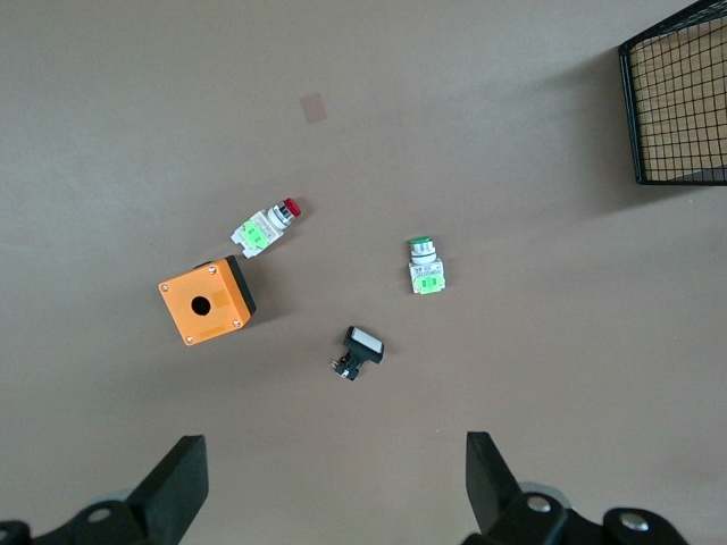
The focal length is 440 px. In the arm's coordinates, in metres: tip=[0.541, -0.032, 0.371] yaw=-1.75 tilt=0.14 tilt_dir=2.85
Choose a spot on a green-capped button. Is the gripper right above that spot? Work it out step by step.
Green-capped button: at (425, 267)
Going straight down, the gripper lands at: (363, 257)
Offset right in the picture: about 0.073 m
Offset up in the picture: about -0.008 m
Picture right, in the arm's axes = (cos(yaw), sin(yaw)) = (cos(-1.75), sin(-1.75)) = (-0.178, -0.984)
Picture up, in the arm's axes = (-sin(yaw), cos(yaw)) = (0.984, -0.178)
Move = offset right * picture right + offset up * picture up = 0.073 * (-0.178, -0.984) + (-0.008) * (0.984, -0.178) = (-0.021, -0.070) m
New position = tip + move = (0.541, -0.032) + (-0.021, -0.070) = (0.520, -0.102) m
Length of the move = sqrt((-0.021)^2 + (-0.070)^2) = 0.073 m
Lined up (within 0.02 m)? 0.073 >= 0.02, so no
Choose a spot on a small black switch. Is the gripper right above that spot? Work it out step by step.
Small black switch: at (358, 352)
Going straight down, the gripper lands at: (363, 257)
Offset right in the picture: about -0.007 m
Offset up in the picture: about -0.108 m
Picture right, in the arm's axes = (cos(yaw), sin(yaw)) = (cos(-1.75), sin(-1.75)) = (-0.178, -0.984)
Picture up, in the arm's axes = (-sin(yaw), cos(yaw)) = (0.984, -0.178)
Move = offset right * picture right + offset up * picture up = -0.007 * (-0.178, -0.984) + (-0.108) * (0.984, -0.178) = (-0.105, 0.026) m
New position = tip + move = (0.541, -0.032) + (-0.105, 0.026) = (0.436, -0.006) m
Length of the move = sqrt((-0.105)^2 + 0.026^2) = 0.108 m
Lined up (within 0.02 m)? 0.108 >= 0.02, so no
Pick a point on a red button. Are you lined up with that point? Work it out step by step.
Red button: at (267, 224)
Going straight down, the gripper lands at: (363, 257)
Offset right in the picture: about -0.108 m
Offset up in the picture: about 0.045 m
Picture right, in the arm's axes = (cos(yaw), sin(yaw)) = (cos(-1.75), sin(-1.75)) = (-0.178, -0.984)
Picture up, in the arm's axes = (-sin(yaw), cos(yaw)) = (0.984, -0.178)
Move = offset right * picture right + offset up * picture up = -0.108 * (-0.178, -0.984) + 0.045 * (0.984, -0.178) = (0.064, 0.098) m
New position = tip + move = (0.541, -0.032) + (0.064, 0.098) = (0.605, 0.066) m
Length of the move = sqrt(0.064^2 + 0.098^2) = 0.117 m
Lined up (within 0.02 m)? 0.117 >= 0.02, so no
